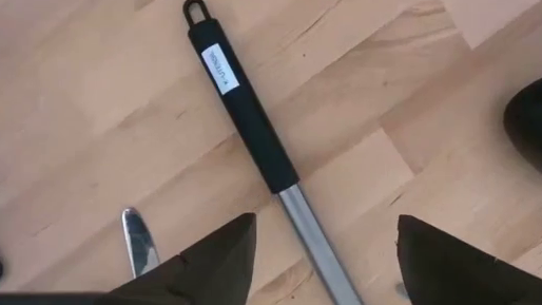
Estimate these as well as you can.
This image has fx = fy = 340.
Input: If the silver shaft at (x=331, y=272) were spun around to face directly away from the black utensil handle at (x=208, y=36), which side of the picture would it be facing, left or right?
(a) right (b) left
Output: (a) right
Input: If the robot exchanged the positions of the silver shaft at (x=331, y=272) and the black utensil handle at (x=208, y=36), would the black utensil handle at (x=208, y=36) appear on the left or right of the silver shaft at (x=331, y=272)?
(a) left (b) right
Output: (b) right
